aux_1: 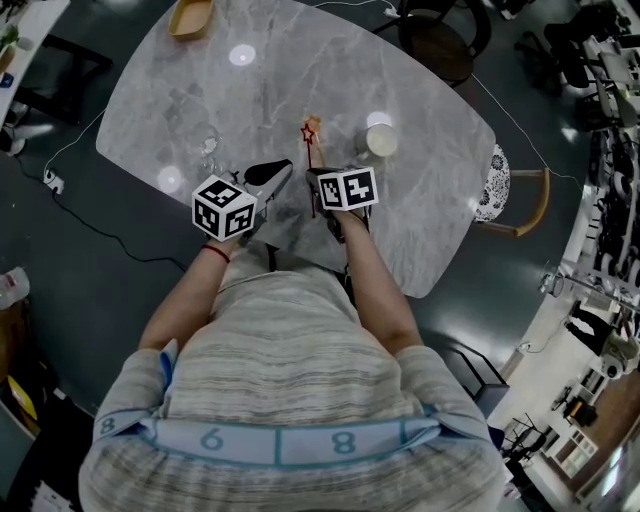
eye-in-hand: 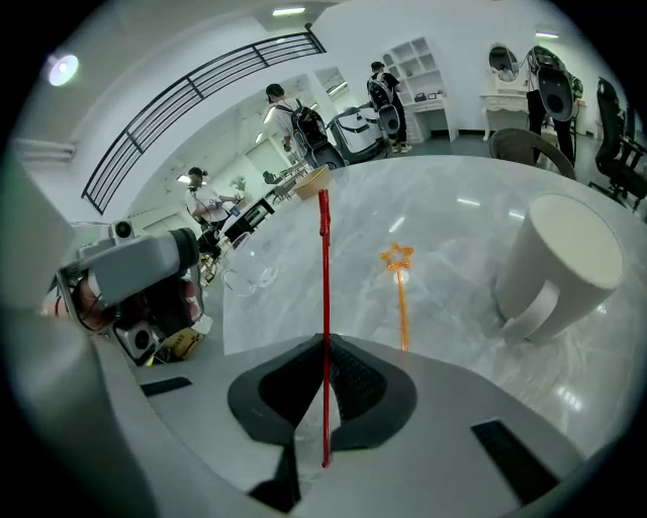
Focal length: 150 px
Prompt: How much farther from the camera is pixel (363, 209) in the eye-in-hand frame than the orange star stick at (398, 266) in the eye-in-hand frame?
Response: It's 12.4 cm farther away.

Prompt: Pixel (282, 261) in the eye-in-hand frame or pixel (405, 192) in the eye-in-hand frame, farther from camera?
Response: Probably pixel (282, 261) in the eye-in-hand frame.

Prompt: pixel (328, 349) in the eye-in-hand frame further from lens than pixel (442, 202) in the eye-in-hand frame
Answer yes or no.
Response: no

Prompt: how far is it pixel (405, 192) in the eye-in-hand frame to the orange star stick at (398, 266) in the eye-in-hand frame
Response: Roughly 18.6 cm.

